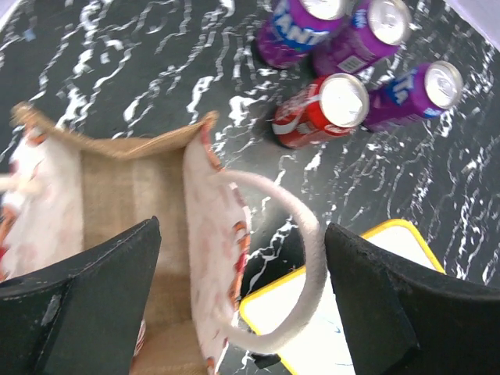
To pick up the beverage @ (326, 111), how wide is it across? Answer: 0.060 meters
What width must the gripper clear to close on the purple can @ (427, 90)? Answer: 0.055 meters
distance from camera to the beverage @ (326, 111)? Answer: 0.293 meters
